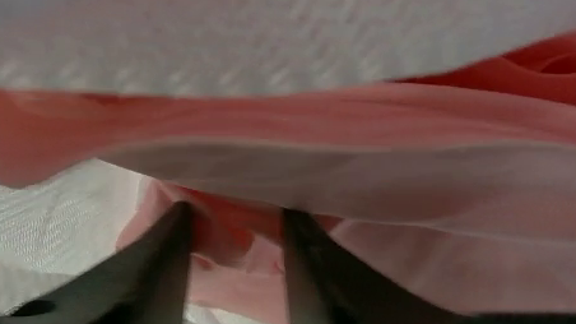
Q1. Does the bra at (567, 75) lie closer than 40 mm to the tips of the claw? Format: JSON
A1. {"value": false}

